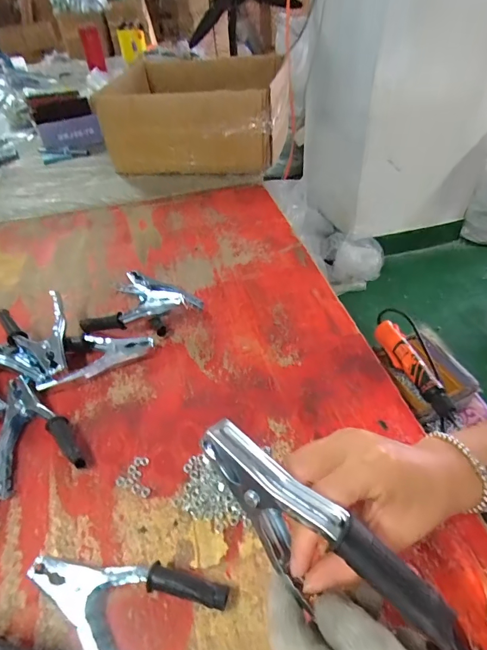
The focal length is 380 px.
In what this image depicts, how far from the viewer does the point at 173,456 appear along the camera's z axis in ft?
1.275

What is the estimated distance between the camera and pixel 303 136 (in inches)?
93.85

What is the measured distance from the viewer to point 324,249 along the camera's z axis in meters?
1.991

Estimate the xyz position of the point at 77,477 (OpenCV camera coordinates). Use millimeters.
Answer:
(-162, 149, 373)

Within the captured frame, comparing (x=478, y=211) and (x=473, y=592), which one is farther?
(x=478, y=211)

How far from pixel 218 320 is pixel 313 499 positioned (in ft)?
1.136

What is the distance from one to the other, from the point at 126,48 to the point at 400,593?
2307 millimetres

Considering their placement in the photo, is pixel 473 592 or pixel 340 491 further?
pixel 473 592

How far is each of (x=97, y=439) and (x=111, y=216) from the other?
0.517m

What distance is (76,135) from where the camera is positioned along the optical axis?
1096 millimetres

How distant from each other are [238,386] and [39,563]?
0.242m

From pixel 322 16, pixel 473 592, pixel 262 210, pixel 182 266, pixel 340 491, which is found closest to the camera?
pixel 340 491

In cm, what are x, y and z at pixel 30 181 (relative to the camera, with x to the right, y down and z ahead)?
(-51.3, -34.5, 93.1)

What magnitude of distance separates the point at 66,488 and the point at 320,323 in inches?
13.77

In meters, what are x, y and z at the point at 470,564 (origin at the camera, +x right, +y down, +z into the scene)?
(0.179, 0.189, 0.300)

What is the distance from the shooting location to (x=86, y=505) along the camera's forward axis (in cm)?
35.2

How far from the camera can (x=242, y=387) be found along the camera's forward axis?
1.459 feet

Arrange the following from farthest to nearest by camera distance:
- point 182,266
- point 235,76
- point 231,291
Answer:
point 235,76
point 182,266
point 231,291

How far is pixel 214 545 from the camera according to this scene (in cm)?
32.3

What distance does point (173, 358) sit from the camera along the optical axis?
47.9 centimetres

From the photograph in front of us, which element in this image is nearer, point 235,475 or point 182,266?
point 235,475

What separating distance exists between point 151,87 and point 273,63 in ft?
1.199

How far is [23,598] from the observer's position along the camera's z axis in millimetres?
302
